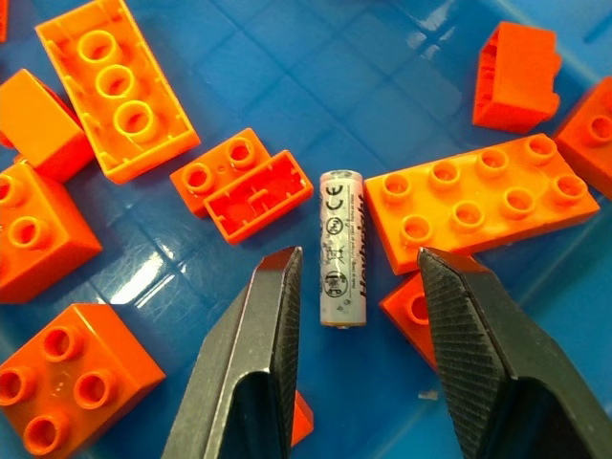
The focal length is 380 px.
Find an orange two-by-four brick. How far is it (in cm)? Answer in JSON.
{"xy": [477, 206], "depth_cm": 11.0}
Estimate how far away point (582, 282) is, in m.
0.116
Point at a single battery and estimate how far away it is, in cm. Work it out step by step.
Position in the image: (342, 249)
Edge pixels: (343, 170), (343, 326)
Size in pixels = 326 - 170 = 156 px
Actual size ≈ 4.7 cm
Distance from the camera = focal length × actual size / size in pixels = 380 × 4.7 / 156 = 11.4 cm
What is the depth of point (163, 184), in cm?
13.1
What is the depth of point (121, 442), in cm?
11.2
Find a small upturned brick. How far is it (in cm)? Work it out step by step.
Position in the image: (259, 195)
Edge pixels: (215, 224), (300, 169)
Size in pixels = √((300 - 215)² + (224 - 169)²) = 101 px
Actual size ≈ 3.2 cm
Distance from the camera = focal length × actual size / size in pixels = 380 × 3.2 / 101 = 12.0 cm
